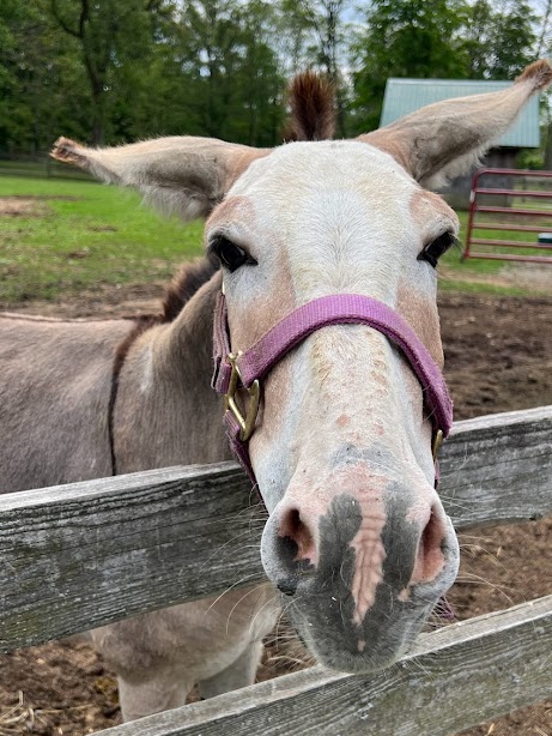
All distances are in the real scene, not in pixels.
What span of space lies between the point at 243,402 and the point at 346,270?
1.22 ft

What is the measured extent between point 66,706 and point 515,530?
293 cm

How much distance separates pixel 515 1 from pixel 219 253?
66.8 meters

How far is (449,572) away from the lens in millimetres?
1196

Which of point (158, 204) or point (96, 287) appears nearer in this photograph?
point (158, 204)

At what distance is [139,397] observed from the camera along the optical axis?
249 cm

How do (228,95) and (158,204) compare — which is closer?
(158,204)

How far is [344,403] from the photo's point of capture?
1271 millimetres

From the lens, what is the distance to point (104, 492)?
127cm

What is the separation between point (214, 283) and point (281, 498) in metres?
1.03

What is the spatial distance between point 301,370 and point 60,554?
546mm

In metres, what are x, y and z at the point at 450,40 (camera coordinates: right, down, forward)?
(11.01, -20.63, 46.74)

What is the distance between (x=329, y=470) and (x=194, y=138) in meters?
1.52

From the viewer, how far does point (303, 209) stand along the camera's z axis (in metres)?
1.66

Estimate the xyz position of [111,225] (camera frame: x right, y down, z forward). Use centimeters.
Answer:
(-375, -324, 1673)

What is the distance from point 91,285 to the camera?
960 cm

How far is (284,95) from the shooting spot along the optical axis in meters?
2.54

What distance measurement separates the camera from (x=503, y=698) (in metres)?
1.75

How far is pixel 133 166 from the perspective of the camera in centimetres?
214

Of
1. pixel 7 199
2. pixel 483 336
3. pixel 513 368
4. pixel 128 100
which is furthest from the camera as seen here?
pixel 128 100

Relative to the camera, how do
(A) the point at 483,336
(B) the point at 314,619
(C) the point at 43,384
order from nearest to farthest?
1. (B) the point at 314,619
2. (C) the point at 43,384
3. (A) the point at 483,336

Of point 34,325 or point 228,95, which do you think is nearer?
point 34,325

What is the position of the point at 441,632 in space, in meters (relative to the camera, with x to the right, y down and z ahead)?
(0.38, 0.60, 1.65)
